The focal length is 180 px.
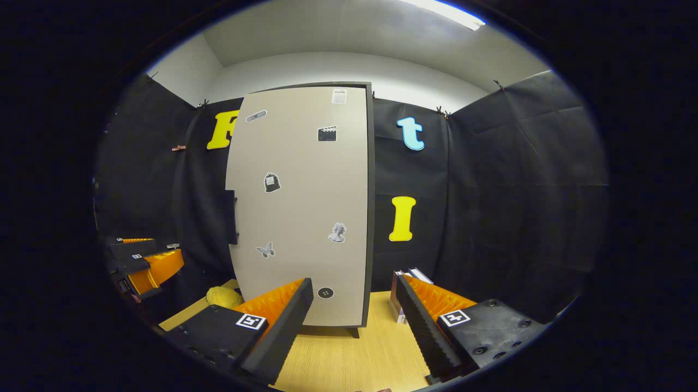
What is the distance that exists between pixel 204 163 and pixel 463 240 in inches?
60.74

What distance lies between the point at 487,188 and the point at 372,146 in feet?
2.398

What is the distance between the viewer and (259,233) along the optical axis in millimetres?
354

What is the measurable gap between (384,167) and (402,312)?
2.702ft

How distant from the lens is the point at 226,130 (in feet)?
2.371

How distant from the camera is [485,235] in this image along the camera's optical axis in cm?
67.6

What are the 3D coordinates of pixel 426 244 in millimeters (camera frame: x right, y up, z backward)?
(478, -315, -990)

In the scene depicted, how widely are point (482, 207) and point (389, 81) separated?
1.177 metres

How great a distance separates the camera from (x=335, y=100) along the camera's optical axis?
364 millimetres

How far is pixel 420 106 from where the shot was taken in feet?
3.332

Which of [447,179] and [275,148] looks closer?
[275,148]

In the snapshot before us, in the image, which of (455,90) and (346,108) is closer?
(346,108)

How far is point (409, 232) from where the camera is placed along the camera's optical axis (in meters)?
0.977

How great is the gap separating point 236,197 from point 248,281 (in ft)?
0.812

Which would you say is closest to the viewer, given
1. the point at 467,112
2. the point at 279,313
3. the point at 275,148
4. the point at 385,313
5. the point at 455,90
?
the point at 279,313

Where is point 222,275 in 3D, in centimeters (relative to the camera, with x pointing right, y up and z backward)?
(-73.3, -49.3, -70.9)

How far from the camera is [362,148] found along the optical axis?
1.215 feet

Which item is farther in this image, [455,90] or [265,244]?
[455,90]

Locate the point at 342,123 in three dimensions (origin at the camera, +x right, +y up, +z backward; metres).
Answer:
(-0.019, 0.201, -0.366)

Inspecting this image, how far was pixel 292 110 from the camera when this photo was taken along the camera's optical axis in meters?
0.353

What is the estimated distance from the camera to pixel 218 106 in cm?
69.6

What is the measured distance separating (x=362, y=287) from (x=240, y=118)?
581 millimetres

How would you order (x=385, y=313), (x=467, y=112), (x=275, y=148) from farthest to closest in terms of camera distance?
(x=467, y=112) → (x=385, y=313) → (x=275, y=148)
